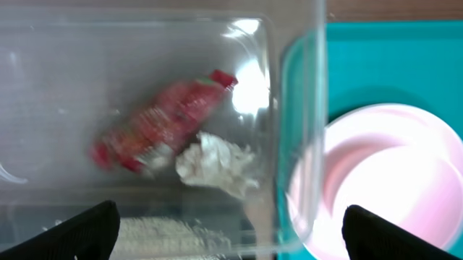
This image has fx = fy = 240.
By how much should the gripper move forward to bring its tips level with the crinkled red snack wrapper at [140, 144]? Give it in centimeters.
12.3 centimeters.
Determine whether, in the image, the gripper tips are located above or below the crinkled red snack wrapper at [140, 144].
Below.
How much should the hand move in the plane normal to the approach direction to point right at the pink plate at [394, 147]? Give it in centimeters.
Right: 13.9 centimeters; down: 2.8 centimeters.
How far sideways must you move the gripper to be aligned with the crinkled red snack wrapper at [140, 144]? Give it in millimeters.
Left: 86 millimeters.
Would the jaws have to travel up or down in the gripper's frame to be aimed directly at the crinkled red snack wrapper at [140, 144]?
Down.
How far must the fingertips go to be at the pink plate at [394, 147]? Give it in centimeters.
17.5 centimeters.
